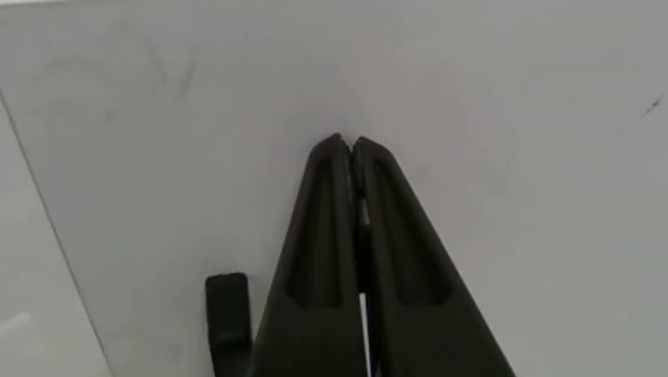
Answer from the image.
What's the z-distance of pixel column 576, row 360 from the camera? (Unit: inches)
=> About 7.3 in
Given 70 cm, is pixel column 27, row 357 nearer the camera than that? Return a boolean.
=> False
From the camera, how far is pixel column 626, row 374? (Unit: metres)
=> About 0.190 m
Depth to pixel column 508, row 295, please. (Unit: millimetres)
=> About 164 mm
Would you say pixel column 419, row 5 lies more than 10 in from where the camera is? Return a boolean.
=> False
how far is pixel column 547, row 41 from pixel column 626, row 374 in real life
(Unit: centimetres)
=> About 13.4 cm
